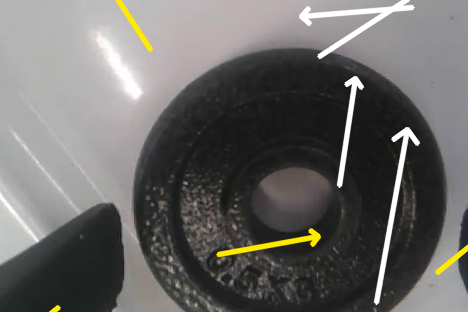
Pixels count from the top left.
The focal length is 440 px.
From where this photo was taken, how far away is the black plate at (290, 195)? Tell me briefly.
I'd say 143 mm.
